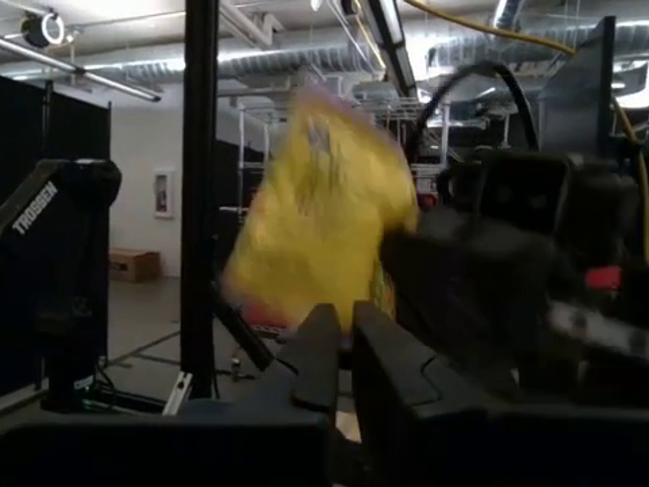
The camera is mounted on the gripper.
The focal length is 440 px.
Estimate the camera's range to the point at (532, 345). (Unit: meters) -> 0.188 m.
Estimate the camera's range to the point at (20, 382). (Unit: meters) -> 2.316 m.
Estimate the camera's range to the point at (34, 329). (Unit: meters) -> 0.633 m.
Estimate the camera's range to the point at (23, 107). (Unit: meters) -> 2.104 m.
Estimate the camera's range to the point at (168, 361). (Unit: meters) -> 3.080 m.
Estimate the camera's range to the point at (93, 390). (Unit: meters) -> 0.688 m.
